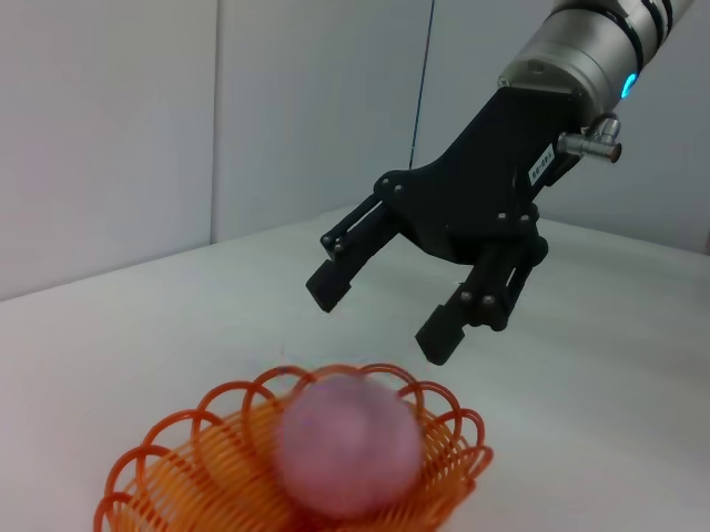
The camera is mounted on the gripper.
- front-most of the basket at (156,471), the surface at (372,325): The basket at (156,471).
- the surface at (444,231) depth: 28.5cm.
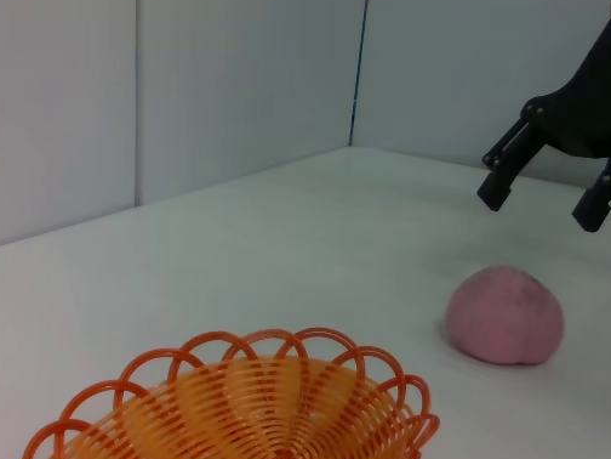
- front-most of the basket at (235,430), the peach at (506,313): The basket.
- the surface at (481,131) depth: 85.1cm.
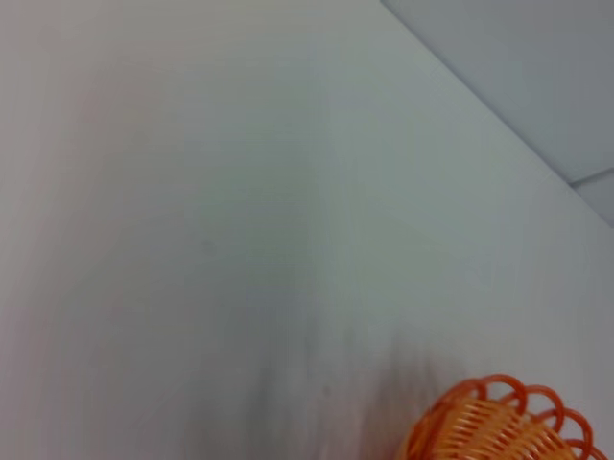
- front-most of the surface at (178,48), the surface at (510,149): The surface at (178,48).
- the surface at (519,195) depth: 43.8cm.
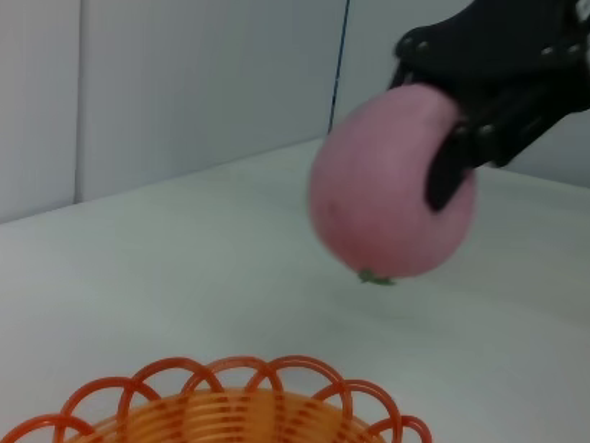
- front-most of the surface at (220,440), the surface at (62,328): The surface at (220,440).
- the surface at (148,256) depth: 54.5cm.
